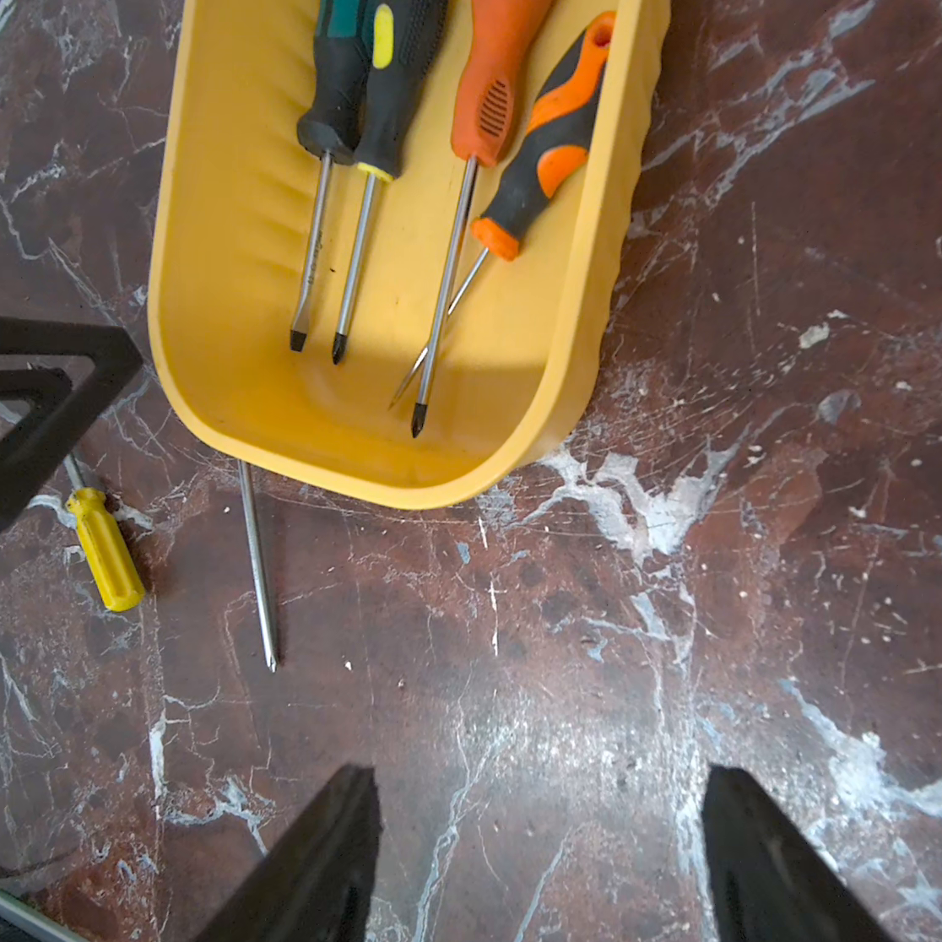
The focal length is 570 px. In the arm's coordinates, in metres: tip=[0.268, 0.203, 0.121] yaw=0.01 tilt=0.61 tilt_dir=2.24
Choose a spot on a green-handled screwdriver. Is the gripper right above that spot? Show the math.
Green-handled screwdriver: pixel (328, 128)
Going straight down, the gripper lands at: (668, 622)
Error right in the picture ~ -0.128 m
Error up in the picture ~ 0.174 m
Picture right, in the arm's axes = (cos(yaw), sin(yaw)) = (cos(0.01), sin(0.01)) = (1.000, 0.010)
Picture up, in the arm's axes = (-sin(yaw), cos(yaw)) = (-0.010, 1.000)
Move = error right * picture right + error up * picture up = -0.128 * (1.000, 0.010) + 0.174 * (-0.010, 1.000) = (-0.130, 0.173) m
Target = tip + move = (0.268, 0.203) + (-0.130, 0.173) = (0.138, 0.376) m
Distance to move = sqrt((-0.130)**2 + 0.173**2) = 0.216 m
Lined up (within 0.02 m)? 0.216 >= 0.02, so no
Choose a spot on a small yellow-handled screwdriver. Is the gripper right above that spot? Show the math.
Small yellow-handled screwdriver: pixel (103, 543)
Going straight down, the gripper lands at: (668, 622)
Error right in the picture ~ -0.290 m
Error up in the picture ~ 0.012 m
Picture right, in the arm's axes = (cos(yaw), sin(yaw)) = (cos(0.01), sin(0.01)) = (1.000, 0.010)
Picture up, in the arm's axes = (-sin(yaw), cos(yaw)) = (-0.010, 1.000)
Move = error right * picture right + error up * picture up = -0.290 * (1.000, 0.010) + 0.012 * (-0.010, 1.000) = (-0.290, 0.009) m
Target = tip + move = (0.268, 0.203) + (-0.290, 0.009) = (-0.022, 0.212) m
Distance to move = sqrt((-0.290)**2 + 0.009**2) = 0.290 m
Lined up (within 0.02 m)? 0.290 >= 0.02, so no
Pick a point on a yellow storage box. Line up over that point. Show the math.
Yellow storage box: pixel (283, 409)
Going straight down, the gripper lands at: (668, 622)
Error right in the picture ~ -0.147 m
Error up in the picture ~ 0.071 m
Picture right, in the arm's axes = (cos(yaw), sin(yaw)) = (cos(0.01), sin(0.01)) = (1.000, 0.010)
Picture up, in the arm's axes = (-sin(yaw), cos(yaw)) = (-0.010, 1.000)
Move = error right * picture right + error up * picture up = -0.147 * (1.000, 0.010) + 0.071 * (-0.010, 1.000) = (-0.148, 0.070) m
Target = tip + move = (0.268, 0.203) + (-0.148, 0.070) = (0.120, 0.273) m
Distance to move = sqrt((-0.148)**2 + 0.070**2) = 0.164 m
Already lined up (within 0.02 m)? 0.164 >= 0.02, so no
